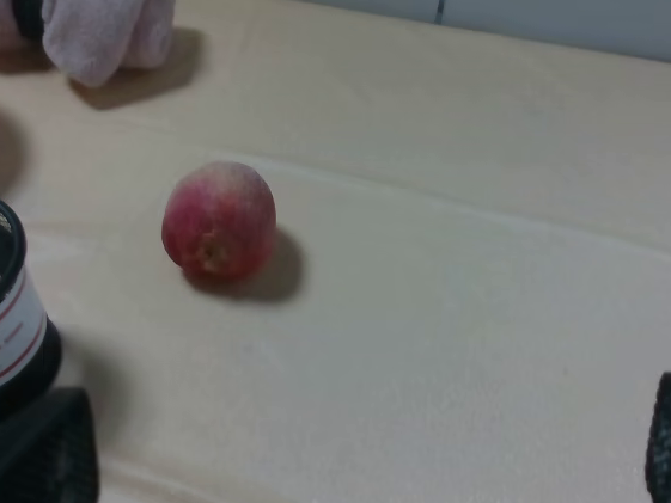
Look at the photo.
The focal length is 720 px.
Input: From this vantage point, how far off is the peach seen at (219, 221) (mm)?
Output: 416 mm
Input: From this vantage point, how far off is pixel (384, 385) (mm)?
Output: 416 mm
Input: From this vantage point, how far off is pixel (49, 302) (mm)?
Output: 439 mm
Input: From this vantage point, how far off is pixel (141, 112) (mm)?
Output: 559 mm
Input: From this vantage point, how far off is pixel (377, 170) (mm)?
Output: 535 mm
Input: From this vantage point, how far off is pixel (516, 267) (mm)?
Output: 481 mm
